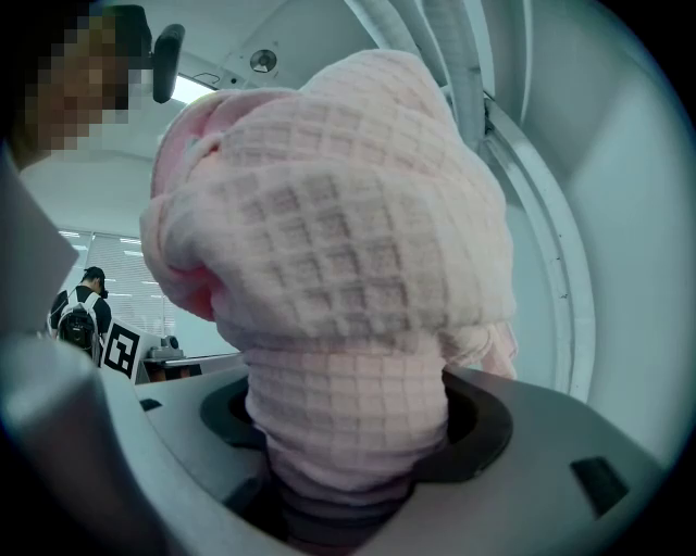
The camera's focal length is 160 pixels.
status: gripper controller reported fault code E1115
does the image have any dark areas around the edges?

yes, the corners are black

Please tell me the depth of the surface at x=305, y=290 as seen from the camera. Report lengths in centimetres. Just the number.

6.4

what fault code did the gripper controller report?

E1115

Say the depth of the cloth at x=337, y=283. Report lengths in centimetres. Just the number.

6.3

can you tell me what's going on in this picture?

a bunched-up pale pink cloth with a waffle-like grid texture is up close in front of the gripper, with a person wearing a backpack in the background of a bright room.

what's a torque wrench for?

it tightens a bolt or nut to a specific torque so it isn't too loose or too tight.

